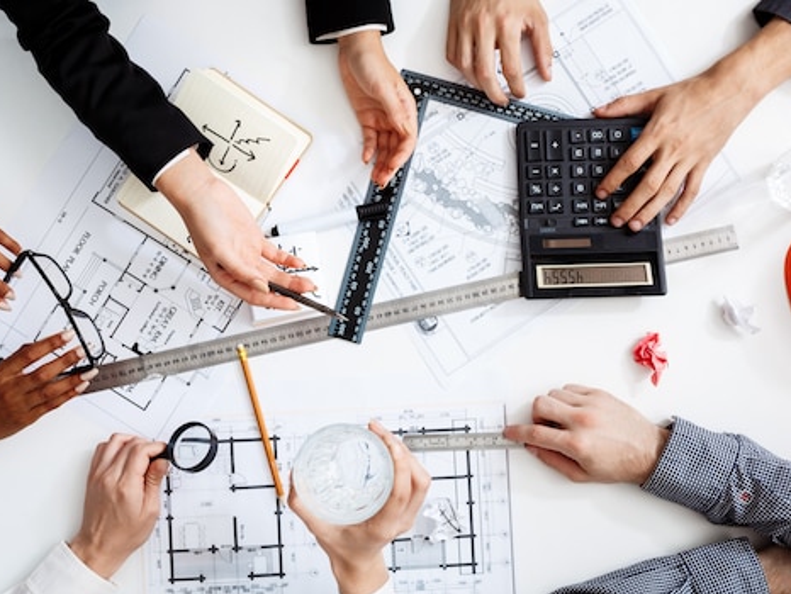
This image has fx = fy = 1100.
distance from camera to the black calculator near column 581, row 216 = 120 cm
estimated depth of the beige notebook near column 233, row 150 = 119 cm
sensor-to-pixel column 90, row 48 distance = 112 cm
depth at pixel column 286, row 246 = 119 cm
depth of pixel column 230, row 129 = 119 cm
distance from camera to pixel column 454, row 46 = 120 cm
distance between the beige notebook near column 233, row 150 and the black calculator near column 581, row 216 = 38 cm
